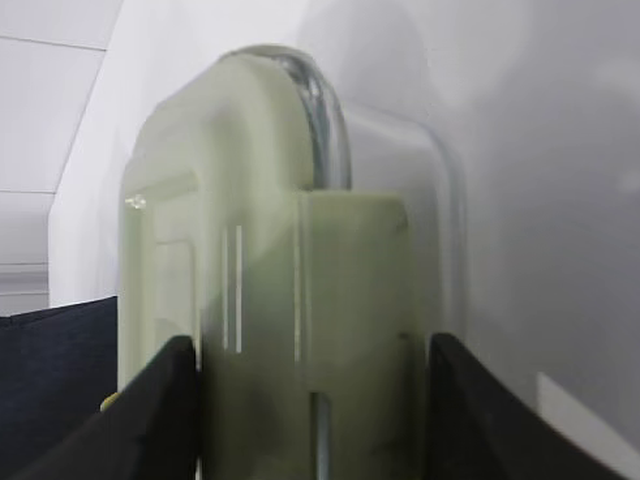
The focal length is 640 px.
The depth of point (209,470) is 113 mm.
Between point (209,470) and point (188,227), the distance is 48 mm.
The 3D distance between point (628,375) and point (485,33) comes to 77 mm.
Between point (188,227) and point (77,214), the nearer to the camera turns out to be point (188,227).
Measured from the camera, point (628,375) is 110 mm away.
The depth of point (568,210) is 122 mm.
